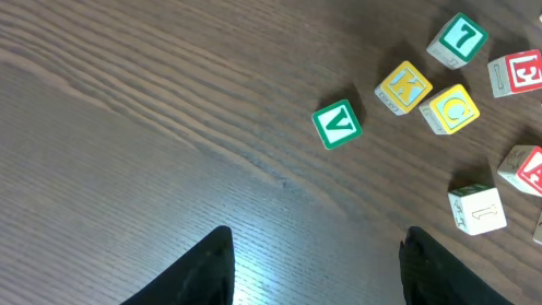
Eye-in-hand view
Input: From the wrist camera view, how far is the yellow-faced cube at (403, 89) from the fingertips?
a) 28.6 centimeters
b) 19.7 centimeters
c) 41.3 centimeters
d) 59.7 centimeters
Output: b
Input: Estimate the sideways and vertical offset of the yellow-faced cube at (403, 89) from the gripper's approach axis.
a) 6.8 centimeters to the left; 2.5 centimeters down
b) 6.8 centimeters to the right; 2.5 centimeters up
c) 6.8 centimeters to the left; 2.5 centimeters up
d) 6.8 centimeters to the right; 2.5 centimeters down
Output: d
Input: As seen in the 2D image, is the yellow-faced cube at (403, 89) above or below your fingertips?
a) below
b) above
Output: b
